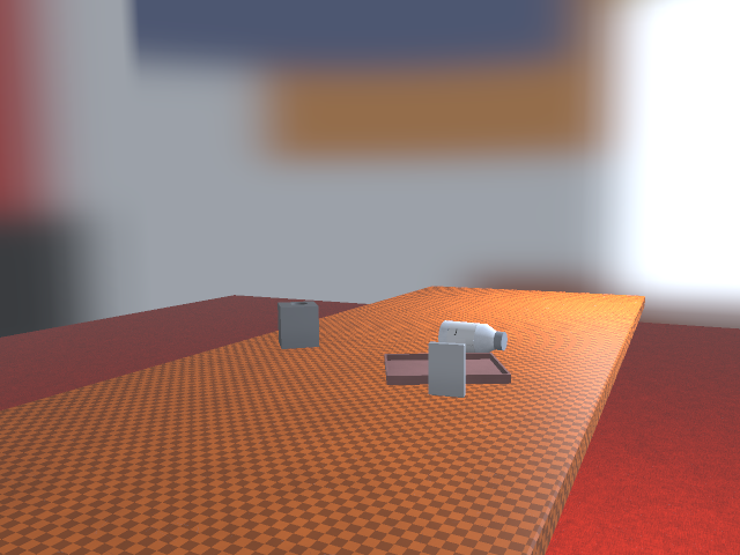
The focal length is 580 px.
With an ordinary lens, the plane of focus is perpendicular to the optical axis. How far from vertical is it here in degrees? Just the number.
6
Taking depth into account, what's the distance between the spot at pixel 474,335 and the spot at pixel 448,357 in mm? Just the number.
218
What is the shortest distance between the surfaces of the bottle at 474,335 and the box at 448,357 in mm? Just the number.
203
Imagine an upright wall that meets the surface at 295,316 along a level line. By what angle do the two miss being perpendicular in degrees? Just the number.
90
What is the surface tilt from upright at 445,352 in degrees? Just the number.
0
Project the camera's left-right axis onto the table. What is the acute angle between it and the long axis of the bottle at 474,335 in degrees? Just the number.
31
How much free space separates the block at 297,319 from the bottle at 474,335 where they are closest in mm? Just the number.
211
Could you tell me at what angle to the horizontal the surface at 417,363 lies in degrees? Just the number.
2
